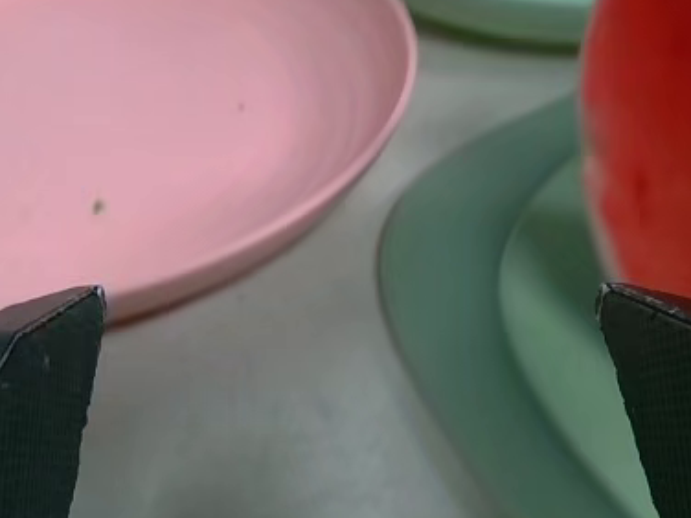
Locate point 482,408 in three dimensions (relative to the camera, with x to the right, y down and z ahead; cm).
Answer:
(2.6, 2.9, 14.5)

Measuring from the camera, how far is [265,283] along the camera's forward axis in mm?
168

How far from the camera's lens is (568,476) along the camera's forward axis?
0.445 feet

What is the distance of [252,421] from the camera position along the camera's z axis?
0.143 metres

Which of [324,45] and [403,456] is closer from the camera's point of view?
[403,456]

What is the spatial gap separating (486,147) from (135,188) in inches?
3.75

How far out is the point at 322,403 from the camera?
0.147 m

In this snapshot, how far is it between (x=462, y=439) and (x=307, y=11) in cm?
15.6

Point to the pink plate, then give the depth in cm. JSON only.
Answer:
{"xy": [50, 98], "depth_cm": 21.1}

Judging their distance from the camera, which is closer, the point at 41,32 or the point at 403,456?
the point at 403,456

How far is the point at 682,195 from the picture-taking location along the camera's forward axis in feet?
0.414

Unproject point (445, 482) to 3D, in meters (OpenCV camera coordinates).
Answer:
(0.018, 0.041, 0.137)

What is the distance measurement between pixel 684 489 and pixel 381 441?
0.066 m

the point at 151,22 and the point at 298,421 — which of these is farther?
the point at 151,22

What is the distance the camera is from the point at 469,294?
0.165 meters

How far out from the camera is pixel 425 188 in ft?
0.621

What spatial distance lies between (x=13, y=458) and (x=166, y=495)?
0.065m

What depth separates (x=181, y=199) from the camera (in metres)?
0.184
